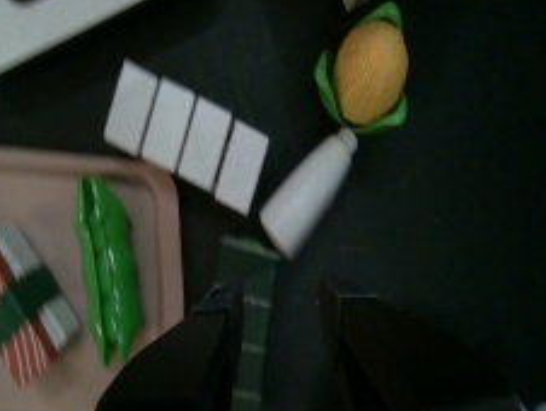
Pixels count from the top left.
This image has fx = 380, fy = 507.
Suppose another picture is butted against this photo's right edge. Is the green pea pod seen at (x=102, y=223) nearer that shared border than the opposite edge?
No
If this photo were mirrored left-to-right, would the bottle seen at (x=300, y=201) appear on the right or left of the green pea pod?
Left
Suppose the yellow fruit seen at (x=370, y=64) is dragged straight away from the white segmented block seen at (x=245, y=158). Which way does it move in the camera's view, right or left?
Right
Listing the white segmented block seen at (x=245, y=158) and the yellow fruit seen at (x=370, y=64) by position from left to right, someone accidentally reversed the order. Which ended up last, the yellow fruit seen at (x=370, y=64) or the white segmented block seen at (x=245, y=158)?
The white segmented block
